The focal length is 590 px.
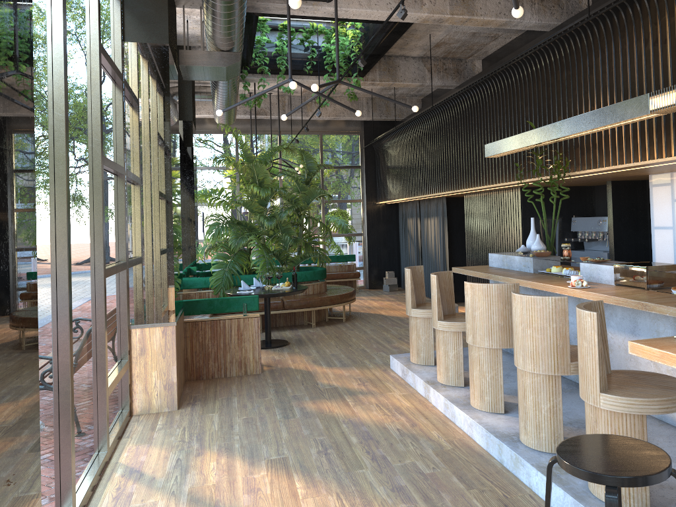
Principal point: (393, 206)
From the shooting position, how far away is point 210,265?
1269 cm

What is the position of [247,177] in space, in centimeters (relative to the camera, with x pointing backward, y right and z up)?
(-990, -247, 50)

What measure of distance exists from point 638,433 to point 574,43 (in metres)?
4.26

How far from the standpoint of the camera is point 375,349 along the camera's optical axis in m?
7.38

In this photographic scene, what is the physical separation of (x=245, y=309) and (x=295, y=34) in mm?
4856

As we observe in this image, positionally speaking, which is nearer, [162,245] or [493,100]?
[162,245]

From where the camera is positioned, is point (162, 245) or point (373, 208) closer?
point (162, 245)

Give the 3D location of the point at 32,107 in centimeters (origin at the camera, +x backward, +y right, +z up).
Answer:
(-145, -90, 24)

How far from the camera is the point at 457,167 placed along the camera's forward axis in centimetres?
920

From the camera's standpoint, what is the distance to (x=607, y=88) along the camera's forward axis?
18.5ft

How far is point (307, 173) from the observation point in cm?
1020

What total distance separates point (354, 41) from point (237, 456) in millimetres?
5862

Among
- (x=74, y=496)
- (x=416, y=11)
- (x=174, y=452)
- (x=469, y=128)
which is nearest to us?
(x=74, y=496)

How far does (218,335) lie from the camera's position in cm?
627

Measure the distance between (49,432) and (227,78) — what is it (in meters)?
4.69

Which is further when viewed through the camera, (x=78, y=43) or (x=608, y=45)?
(x=608, y=45)

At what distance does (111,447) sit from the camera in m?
4.22

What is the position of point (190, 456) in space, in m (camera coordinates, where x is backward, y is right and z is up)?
(-4.14, -1.43, -1.76)

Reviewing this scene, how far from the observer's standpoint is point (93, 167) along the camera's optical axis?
4132 millimetres

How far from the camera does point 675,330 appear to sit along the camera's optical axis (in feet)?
13.0

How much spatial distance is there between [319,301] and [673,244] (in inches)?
201

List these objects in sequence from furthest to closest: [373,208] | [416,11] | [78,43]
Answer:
[373,208] → [416,11] → [78,43]

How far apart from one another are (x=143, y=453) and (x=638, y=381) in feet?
11.1
